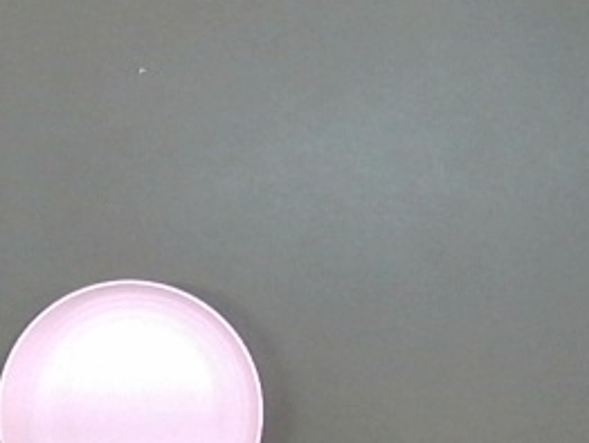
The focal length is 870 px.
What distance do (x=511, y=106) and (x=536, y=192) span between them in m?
0.068

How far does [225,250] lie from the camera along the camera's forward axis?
664 mm

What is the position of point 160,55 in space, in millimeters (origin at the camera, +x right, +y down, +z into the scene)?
(-102, -125, 670)

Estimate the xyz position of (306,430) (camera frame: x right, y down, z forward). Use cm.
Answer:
(0.9, 16.1, 66.0)

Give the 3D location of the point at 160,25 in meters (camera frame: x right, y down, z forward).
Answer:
(-0.102, -0.148, 0.671)

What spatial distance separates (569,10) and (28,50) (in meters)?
0.415

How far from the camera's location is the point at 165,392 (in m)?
0.648

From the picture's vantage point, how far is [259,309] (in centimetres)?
66.4

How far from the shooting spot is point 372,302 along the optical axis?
0.669 m

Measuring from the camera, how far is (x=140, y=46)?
2.197 feet

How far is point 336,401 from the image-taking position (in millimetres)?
663

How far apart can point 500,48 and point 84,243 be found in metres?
0.351

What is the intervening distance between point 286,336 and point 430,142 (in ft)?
0.605

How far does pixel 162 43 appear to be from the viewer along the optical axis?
671mm

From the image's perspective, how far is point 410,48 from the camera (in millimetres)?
681

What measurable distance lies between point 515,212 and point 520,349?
106 millimetres

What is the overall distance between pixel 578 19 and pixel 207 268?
343 millimetres

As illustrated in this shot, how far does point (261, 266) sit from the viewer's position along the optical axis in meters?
0.665
